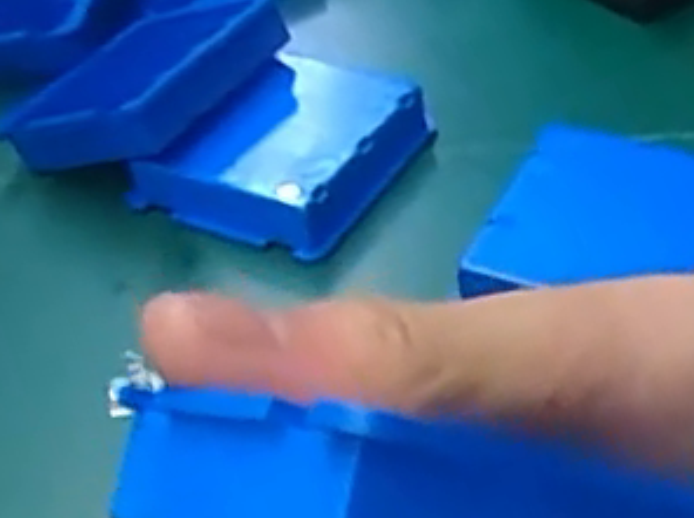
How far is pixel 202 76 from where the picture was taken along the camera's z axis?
1.247 feet

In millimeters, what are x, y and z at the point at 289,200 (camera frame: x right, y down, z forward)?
(-15, -16, 362)

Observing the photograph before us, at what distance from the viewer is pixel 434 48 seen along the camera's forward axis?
433 mm

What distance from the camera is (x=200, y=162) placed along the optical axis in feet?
1.254

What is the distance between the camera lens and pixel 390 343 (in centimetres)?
16.3

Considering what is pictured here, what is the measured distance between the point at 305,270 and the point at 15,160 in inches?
3.96

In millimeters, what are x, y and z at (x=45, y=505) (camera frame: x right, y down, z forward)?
(-68, 56, 324)

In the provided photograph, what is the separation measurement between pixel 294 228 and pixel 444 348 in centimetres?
20.0

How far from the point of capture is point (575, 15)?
44.9cm

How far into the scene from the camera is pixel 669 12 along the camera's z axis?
0.439m

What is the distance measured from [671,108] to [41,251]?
186 mm

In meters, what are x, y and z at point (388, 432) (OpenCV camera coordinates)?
(0.004, 0.015, 0.119)

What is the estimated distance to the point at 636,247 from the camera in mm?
341

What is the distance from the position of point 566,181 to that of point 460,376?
196 millimetres

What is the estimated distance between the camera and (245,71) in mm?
394

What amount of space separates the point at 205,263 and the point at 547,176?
0.096 metres

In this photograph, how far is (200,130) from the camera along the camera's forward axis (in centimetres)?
38.3

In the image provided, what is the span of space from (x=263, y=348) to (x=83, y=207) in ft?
0.825
